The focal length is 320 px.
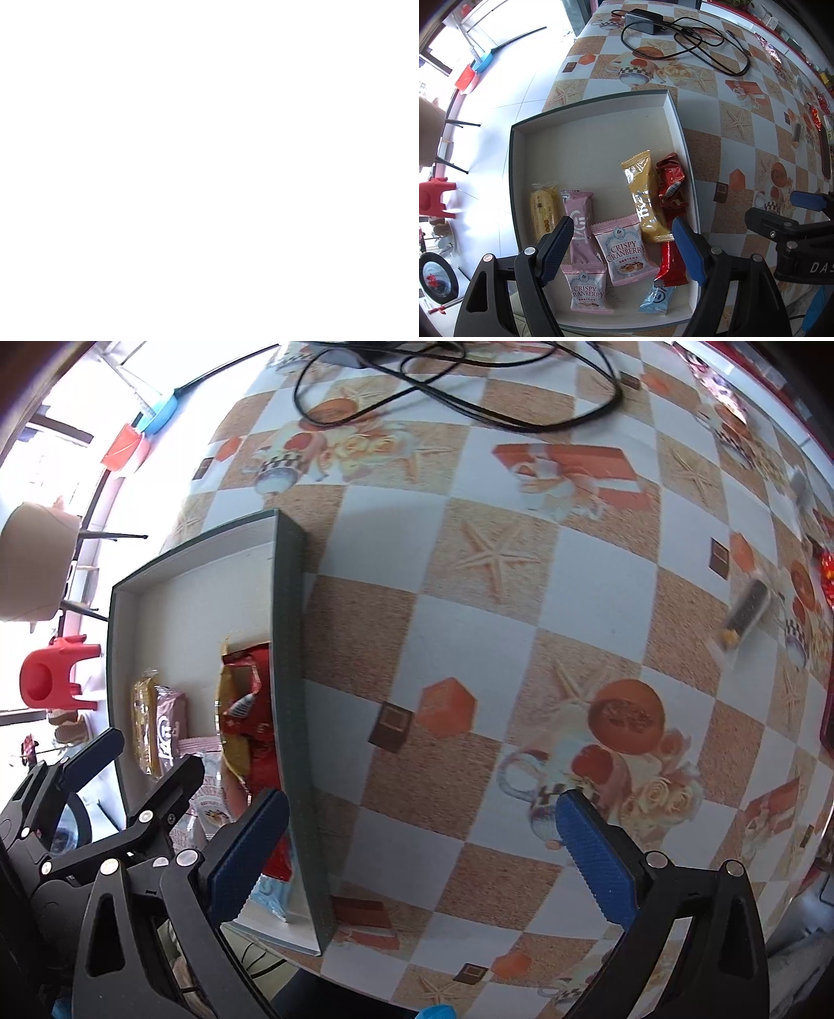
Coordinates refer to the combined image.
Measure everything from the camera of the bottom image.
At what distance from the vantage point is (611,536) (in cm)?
17.5

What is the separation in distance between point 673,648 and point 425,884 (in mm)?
258

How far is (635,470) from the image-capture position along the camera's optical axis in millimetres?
161

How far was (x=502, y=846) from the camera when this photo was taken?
207 millimetres

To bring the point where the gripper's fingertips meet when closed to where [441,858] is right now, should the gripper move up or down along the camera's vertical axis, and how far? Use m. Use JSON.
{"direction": "down", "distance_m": 0.082}

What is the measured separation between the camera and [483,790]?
0.207 meters

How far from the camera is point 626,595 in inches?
7.01

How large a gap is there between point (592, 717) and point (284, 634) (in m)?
0.211

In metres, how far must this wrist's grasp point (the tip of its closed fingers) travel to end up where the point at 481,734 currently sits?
0.087

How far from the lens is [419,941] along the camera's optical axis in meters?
0.226

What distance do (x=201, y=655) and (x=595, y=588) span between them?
316mm

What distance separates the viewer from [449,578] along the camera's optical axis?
0.660 ft

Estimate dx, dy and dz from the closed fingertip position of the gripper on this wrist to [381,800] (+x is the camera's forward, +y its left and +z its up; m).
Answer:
(0.091, 0.026, -0.036)

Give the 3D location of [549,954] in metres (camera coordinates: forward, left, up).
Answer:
(0.204, -0.122, -0.232)

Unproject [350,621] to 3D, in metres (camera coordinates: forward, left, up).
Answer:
(0.214, 0.045, 0.053)

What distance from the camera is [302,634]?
221 mm

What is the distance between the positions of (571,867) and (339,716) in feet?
0.677

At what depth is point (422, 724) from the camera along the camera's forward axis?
211mm

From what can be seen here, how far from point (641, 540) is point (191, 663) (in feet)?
1.258

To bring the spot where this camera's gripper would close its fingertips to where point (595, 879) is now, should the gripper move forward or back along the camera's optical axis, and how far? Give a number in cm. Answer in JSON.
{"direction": "back", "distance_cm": 5.6}

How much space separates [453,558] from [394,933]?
0.309m

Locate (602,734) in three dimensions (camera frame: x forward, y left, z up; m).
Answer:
(0.189, -0.125, -0.024)
